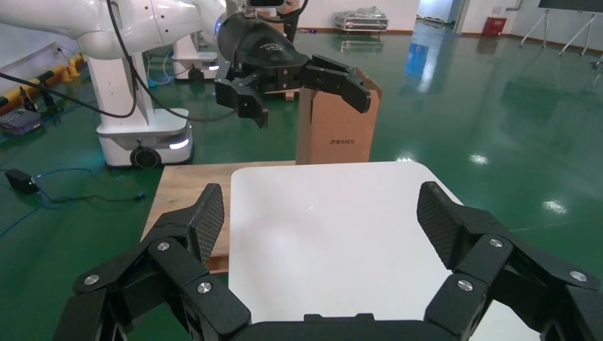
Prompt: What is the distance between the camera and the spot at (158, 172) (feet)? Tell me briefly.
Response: 6.6 ft or so.

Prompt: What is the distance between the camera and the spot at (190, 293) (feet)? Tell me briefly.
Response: 0.3 ft or so.

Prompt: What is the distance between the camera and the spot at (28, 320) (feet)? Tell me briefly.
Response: 3.9 ft or so.

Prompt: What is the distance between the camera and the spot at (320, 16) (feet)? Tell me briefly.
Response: 18.9 ft or so.

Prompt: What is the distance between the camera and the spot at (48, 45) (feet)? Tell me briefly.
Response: 11.0 ft or so.

